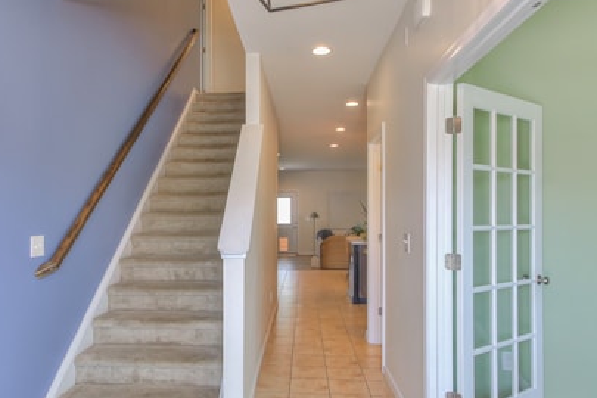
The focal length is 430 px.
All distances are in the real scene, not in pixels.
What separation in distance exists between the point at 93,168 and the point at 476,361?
8.77 ft

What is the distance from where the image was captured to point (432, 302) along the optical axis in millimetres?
2255

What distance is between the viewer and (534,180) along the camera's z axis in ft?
8.83

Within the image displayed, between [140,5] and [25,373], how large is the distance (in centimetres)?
305

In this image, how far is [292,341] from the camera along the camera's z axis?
423 cm

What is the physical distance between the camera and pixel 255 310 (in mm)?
3185

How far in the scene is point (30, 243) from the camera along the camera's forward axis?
225cm

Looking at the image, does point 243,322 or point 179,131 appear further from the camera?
point 179,131

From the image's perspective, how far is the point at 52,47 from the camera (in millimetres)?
2410

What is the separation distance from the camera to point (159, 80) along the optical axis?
4.26 m

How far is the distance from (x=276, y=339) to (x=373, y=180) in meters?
1.84

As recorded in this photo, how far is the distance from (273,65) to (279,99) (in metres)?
0.99

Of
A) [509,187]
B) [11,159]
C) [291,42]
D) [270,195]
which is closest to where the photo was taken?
[11,159]

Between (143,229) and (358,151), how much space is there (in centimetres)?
567

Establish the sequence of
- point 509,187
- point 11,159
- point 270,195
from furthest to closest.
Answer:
point 270,195
point 509,187
point 11,159

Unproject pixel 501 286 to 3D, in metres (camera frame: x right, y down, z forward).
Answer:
(1.13, 0.49, 2.47)

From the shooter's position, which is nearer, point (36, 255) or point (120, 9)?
point (36, 255)

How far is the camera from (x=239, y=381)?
236cm

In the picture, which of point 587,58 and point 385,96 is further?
point 385,96

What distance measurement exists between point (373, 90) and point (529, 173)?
1.65 m

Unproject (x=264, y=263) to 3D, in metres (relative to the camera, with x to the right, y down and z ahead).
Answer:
(-0.32, 0.58, 3.88)

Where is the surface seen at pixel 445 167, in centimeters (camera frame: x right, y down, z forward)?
(74, -16, 224)

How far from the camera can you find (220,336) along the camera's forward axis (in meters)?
2.85
